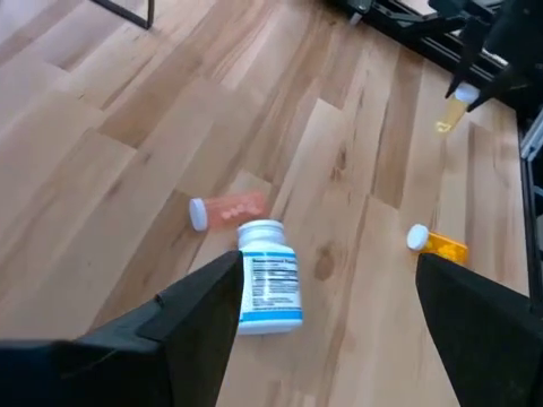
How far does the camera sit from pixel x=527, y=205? ~46.7 centimetres
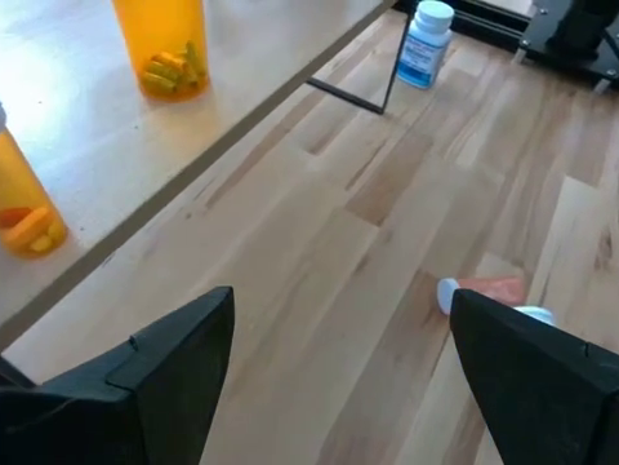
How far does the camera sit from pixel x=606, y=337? ~31.8 centimetres
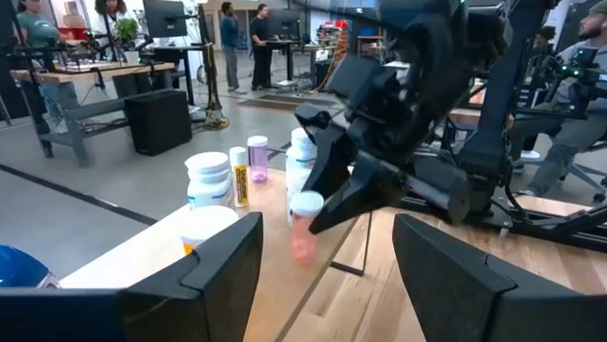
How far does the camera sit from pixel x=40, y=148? ~355.2 centimetres
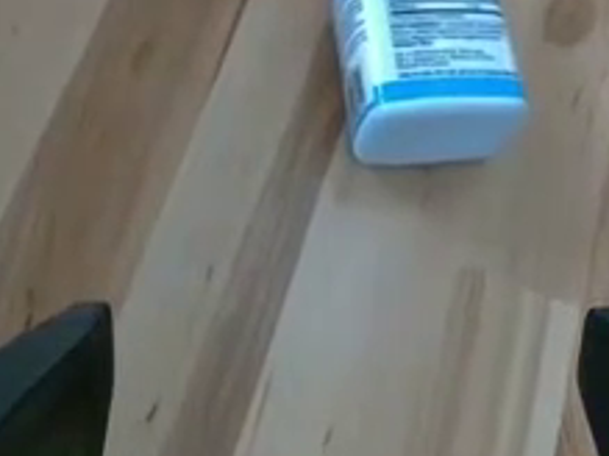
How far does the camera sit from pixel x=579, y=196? ~29.5 centimetres
